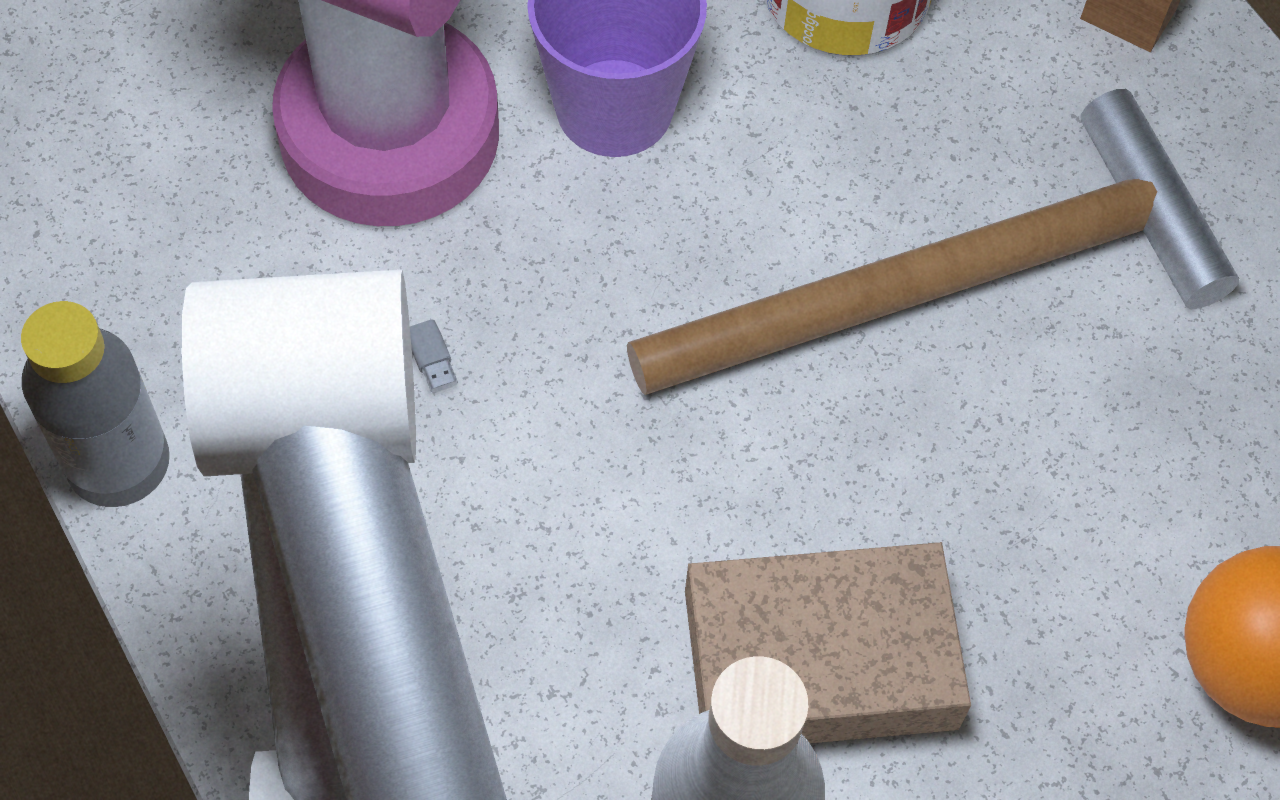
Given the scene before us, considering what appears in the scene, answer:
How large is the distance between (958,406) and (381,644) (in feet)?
1.267

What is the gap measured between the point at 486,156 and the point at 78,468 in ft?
0.788

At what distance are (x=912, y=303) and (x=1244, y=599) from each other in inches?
8.17

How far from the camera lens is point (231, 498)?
930 millimetres

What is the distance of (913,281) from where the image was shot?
0.962 m

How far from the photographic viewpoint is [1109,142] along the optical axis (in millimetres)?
1002

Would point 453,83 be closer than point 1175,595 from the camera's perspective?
No

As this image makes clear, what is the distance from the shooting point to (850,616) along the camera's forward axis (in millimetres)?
877

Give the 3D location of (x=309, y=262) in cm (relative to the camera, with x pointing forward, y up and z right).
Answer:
(98.5, 6.4, -15.4)

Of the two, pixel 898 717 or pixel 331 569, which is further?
pixel 898 717

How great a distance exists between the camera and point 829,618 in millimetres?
876

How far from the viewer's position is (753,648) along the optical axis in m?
0.869

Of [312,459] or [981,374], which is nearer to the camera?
[312,459]

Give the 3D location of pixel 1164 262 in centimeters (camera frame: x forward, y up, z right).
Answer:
(98.2, 6.4, 24.4)

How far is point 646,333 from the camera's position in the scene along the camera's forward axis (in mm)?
973

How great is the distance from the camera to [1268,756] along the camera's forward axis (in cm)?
89.0

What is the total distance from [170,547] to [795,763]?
34.1 centimetres
